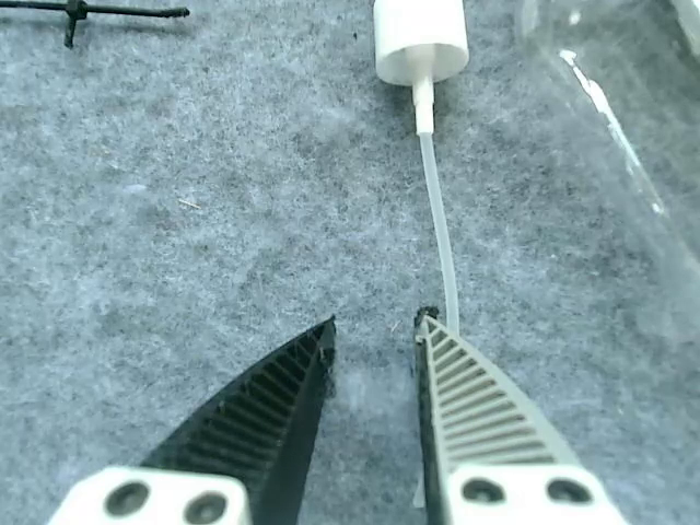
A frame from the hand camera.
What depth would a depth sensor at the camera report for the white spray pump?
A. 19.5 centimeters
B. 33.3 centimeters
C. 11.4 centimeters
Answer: C
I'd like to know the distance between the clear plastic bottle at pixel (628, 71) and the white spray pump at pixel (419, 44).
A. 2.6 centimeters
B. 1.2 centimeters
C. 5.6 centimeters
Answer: C
